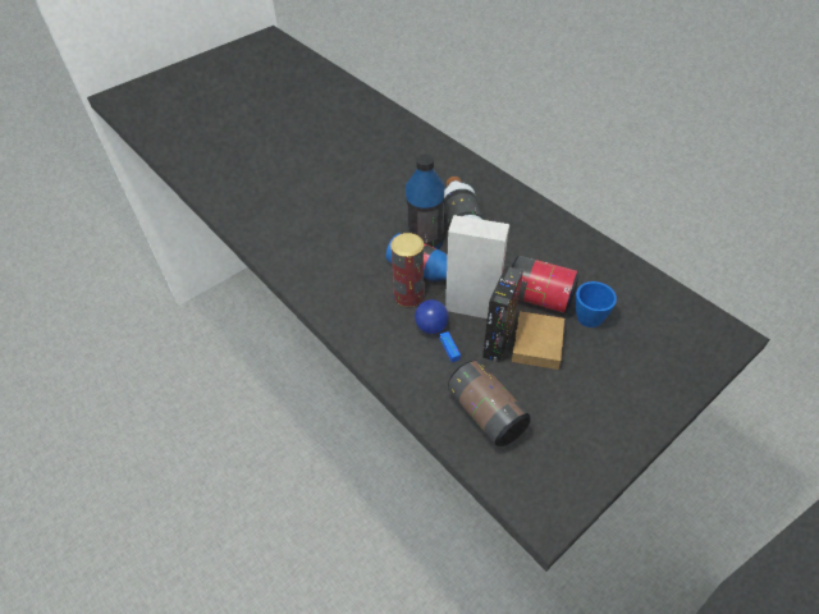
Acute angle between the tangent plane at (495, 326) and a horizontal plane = 90°
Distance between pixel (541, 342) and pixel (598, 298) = 0.14m
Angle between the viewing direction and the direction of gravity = 40°
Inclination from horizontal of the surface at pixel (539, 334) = 0°
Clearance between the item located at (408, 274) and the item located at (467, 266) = 0.04m
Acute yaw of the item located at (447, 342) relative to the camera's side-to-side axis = 70°
